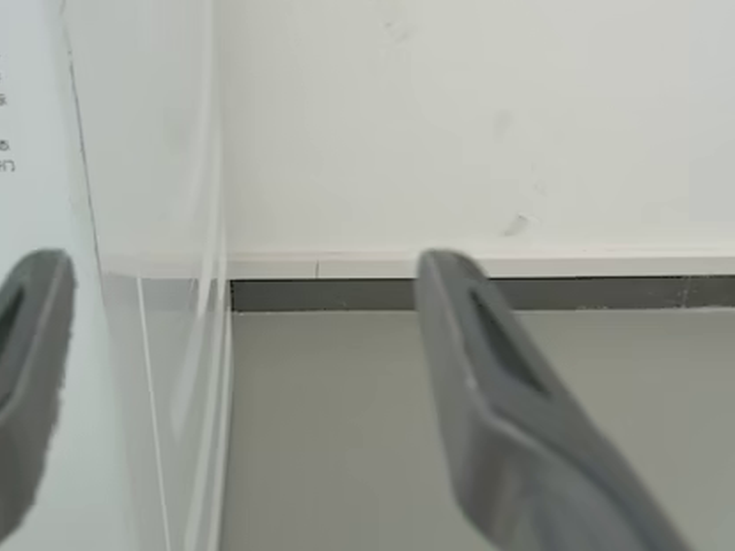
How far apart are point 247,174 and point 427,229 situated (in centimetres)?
20.8

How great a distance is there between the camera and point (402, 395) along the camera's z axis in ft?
2.981

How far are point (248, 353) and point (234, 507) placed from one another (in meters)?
0.223

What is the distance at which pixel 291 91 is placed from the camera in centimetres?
89.2

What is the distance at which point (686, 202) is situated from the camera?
0.985m

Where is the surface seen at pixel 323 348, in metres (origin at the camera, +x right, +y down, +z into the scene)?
(-0.050, 0.077, 0.972)

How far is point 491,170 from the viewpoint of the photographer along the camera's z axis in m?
0.951

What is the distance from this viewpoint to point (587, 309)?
3.445 feet

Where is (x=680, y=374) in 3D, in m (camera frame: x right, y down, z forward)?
(0.316, 0.098, 0.957)

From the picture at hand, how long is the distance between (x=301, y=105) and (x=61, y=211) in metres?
0.666

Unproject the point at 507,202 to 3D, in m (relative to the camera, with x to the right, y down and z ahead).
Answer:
(0.148, -0.082, 0.972)

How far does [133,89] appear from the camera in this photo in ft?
1.075

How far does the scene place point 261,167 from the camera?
936mm

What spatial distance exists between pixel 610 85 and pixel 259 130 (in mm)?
355

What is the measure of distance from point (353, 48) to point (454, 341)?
805 mm

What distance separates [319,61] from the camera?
0.877 metres

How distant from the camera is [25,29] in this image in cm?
22.5

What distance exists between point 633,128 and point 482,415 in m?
0.897
